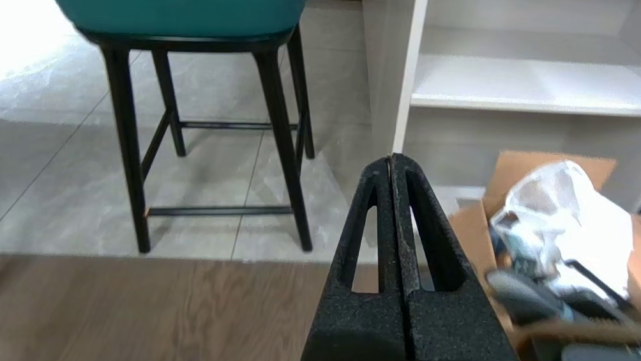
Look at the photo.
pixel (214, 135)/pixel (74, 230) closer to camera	Pixel (74, 230).
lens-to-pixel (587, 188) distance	681 mm.
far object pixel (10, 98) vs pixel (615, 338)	Pixel (10, 98).
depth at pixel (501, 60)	836 mm.
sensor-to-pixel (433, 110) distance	1204 mm.
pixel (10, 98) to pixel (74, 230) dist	779 mm.
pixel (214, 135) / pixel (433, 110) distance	725 mm.
